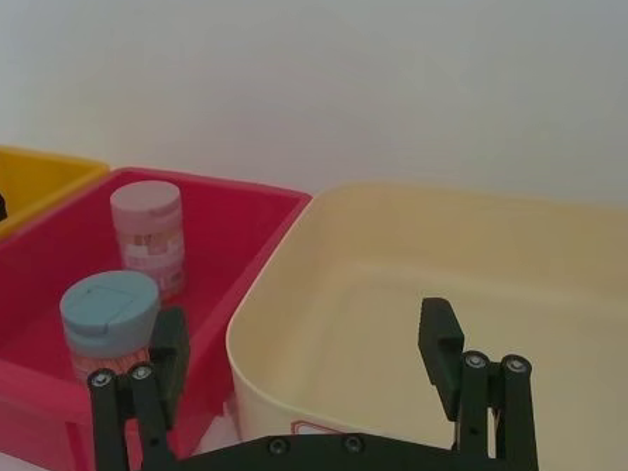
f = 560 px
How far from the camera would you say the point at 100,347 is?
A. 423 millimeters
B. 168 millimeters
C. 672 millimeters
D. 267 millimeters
D.
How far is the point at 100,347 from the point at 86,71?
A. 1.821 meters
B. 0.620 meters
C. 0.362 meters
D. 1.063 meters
C.
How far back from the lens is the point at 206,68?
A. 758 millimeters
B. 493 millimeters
B.
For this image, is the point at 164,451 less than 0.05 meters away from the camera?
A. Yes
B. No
B.
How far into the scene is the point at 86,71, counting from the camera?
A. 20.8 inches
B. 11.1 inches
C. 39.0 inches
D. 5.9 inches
A.
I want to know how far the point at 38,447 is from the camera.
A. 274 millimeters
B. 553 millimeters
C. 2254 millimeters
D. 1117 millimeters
A.
